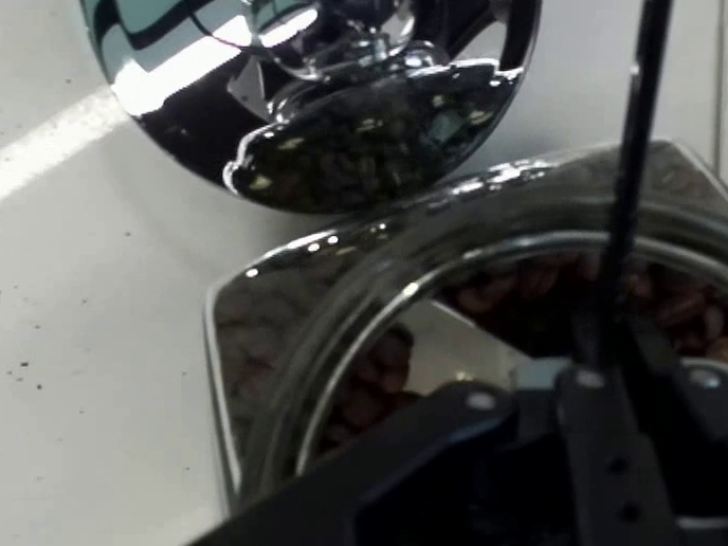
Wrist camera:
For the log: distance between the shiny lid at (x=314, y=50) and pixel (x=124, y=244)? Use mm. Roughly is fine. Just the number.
88
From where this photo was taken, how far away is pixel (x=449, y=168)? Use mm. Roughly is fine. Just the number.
242
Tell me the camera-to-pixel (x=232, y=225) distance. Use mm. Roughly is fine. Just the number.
256
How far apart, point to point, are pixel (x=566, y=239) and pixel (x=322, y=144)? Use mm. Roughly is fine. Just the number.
93
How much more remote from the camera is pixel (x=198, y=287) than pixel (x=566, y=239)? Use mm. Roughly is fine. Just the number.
99
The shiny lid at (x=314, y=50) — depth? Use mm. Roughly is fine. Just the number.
221
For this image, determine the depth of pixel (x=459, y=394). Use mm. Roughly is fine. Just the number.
121
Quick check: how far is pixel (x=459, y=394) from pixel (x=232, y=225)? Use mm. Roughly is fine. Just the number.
150
